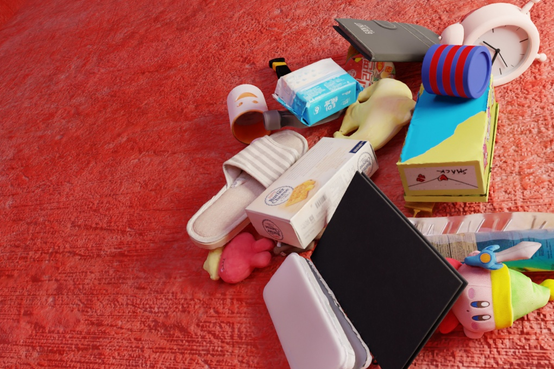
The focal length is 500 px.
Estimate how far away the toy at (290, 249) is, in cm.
77.8
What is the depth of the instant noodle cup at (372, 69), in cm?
96.9
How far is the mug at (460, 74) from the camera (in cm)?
75.5
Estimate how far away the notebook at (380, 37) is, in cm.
93.2
